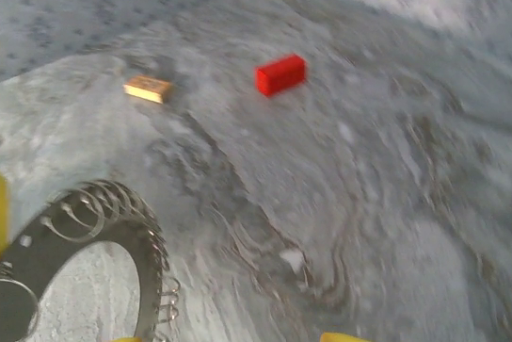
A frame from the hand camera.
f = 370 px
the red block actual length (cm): 6.5
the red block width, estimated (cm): 3.6
